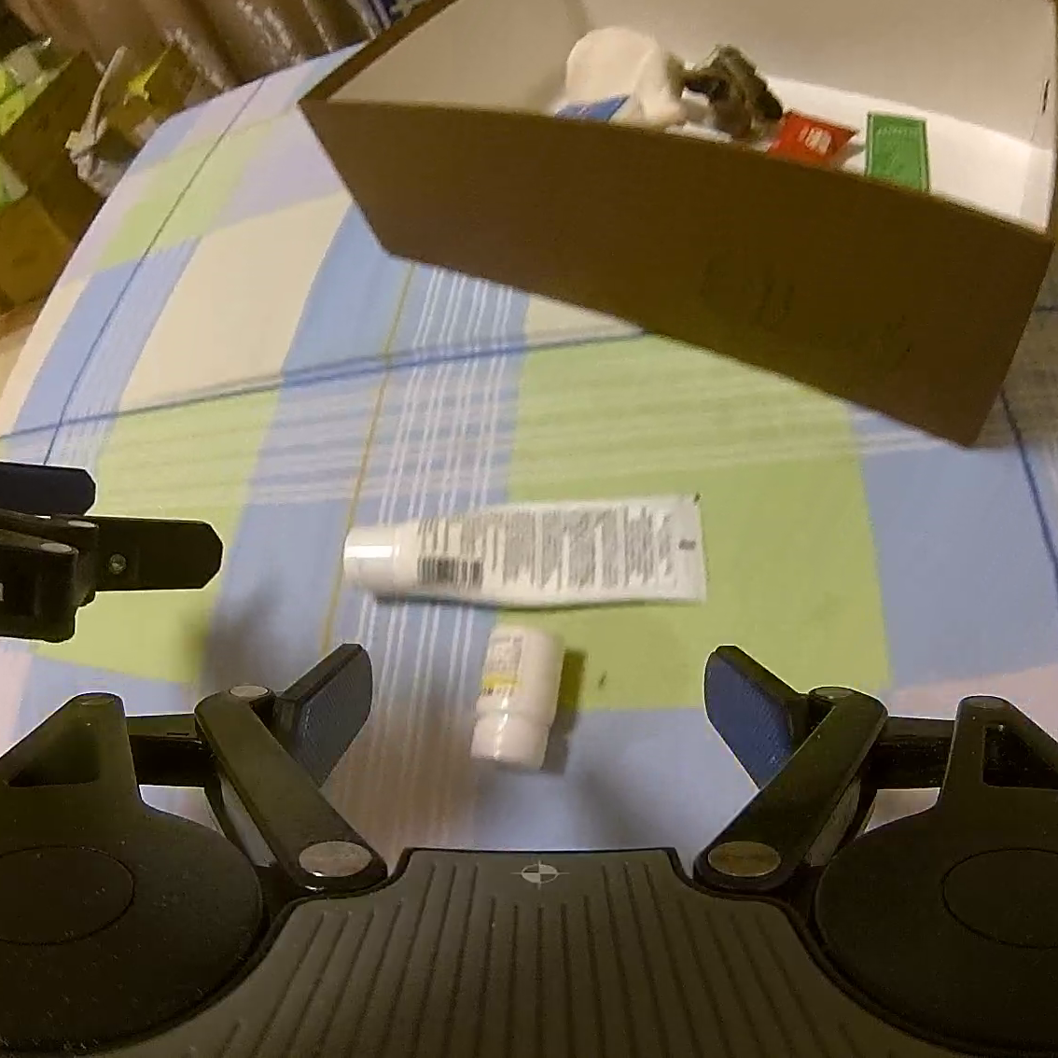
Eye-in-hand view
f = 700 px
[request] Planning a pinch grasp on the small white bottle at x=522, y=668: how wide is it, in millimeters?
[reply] 26 millimeters or so.
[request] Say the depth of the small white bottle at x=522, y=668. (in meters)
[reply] The depth is 0.231 meters.
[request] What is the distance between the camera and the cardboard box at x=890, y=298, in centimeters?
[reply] Around 21.1 centimeters.
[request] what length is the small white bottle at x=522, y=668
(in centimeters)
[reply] About 4.7 centimeters, I think.
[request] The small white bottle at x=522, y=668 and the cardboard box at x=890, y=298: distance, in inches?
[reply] It's about 7.0 inches.
